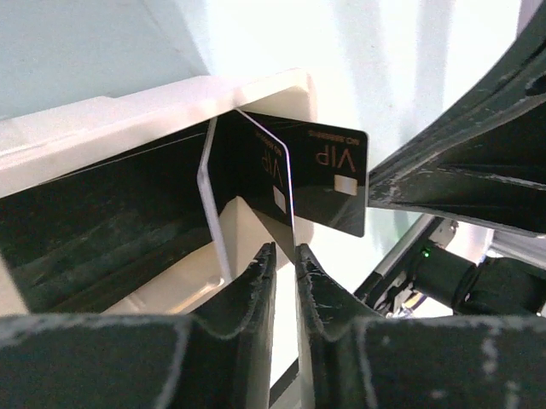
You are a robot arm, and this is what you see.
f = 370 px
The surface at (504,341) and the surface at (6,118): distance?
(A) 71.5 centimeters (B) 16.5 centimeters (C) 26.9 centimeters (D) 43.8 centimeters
(B)
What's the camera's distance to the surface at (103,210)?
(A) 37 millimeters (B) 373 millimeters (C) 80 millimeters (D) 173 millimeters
(D)
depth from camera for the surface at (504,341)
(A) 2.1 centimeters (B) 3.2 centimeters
(B)
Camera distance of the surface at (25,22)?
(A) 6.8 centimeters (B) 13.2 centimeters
(B)
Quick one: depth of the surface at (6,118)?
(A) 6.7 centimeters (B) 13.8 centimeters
(B)
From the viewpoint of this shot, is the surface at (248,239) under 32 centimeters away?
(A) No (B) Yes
(B)
